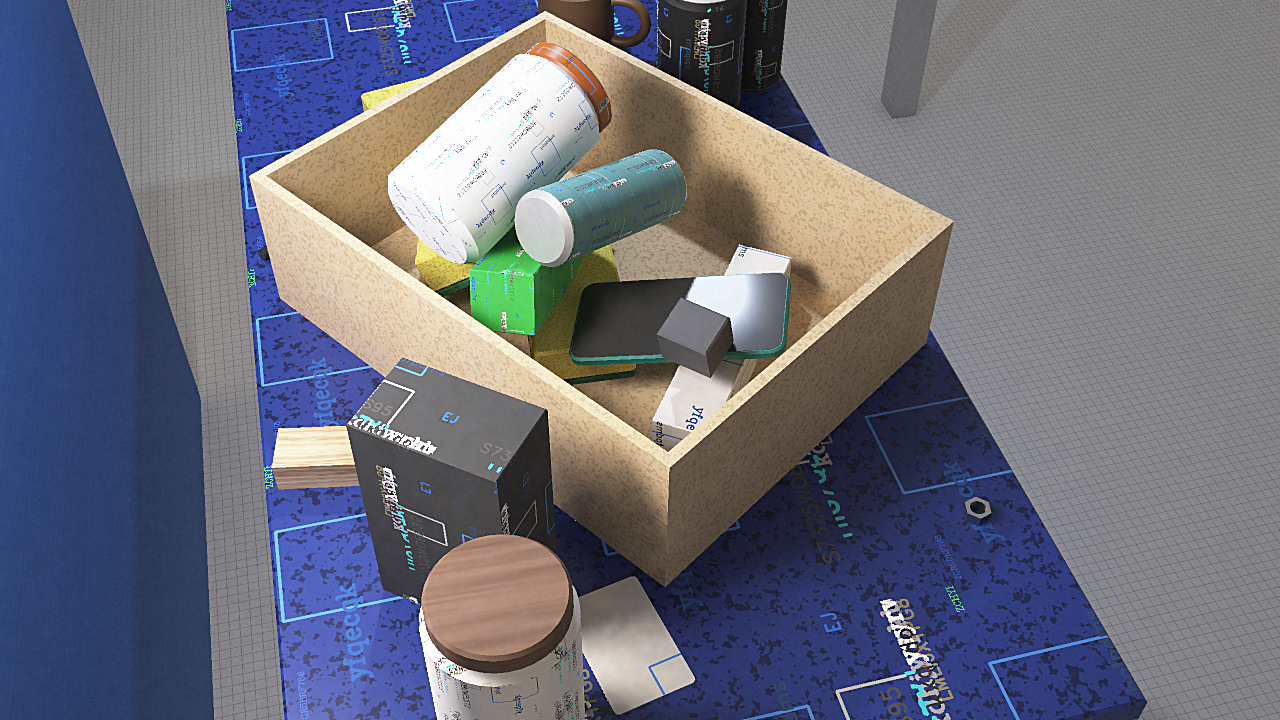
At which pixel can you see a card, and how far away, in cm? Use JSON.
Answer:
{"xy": [629, 646], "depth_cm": 82.9}

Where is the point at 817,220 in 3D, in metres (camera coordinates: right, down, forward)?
(0.134, -0.105, 1.013)

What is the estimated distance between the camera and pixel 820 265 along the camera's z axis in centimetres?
103.8

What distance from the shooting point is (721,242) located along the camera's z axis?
1091 mm

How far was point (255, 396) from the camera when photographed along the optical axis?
215.2cm

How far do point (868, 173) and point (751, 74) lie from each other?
138.5cm

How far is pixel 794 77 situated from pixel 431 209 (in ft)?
6.599

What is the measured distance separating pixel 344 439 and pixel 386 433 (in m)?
0.188

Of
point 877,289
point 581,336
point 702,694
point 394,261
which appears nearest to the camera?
point 702,694

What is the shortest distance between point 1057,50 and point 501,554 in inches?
98.39

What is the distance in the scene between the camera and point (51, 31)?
1.513m

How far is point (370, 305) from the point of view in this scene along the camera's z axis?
0.936 m

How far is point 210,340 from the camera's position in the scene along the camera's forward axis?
224.0 cm

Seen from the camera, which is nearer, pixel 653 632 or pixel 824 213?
pixel 653 632

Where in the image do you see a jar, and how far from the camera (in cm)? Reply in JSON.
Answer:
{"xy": [503, 633], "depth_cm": 65.9}

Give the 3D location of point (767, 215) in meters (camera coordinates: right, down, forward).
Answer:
(0.100, -0.113, 1.049)

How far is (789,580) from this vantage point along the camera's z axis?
34.04 inches

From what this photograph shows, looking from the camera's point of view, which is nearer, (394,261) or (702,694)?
(702,694)

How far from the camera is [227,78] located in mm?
2771
